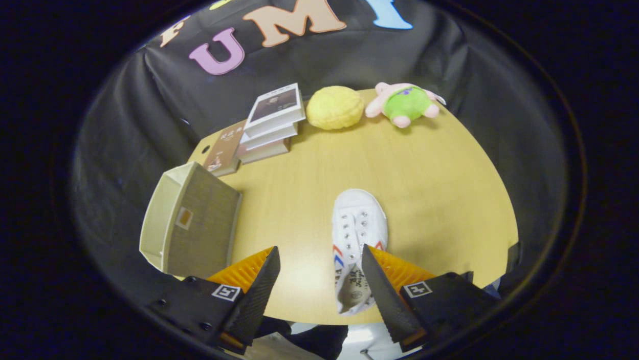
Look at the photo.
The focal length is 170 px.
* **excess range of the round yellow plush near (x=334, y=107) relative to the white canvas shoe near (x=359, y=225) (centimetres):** 15.5
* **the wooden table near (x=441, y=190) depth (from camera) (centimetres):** 27.4
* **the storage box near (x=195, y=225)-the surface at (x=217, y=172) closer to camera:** storage box near (x=195, y=225)
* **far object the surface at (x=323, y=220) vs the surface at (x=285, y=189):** surface at (x=285, y=189)
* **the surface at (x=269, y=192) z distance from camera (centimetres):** 40.1
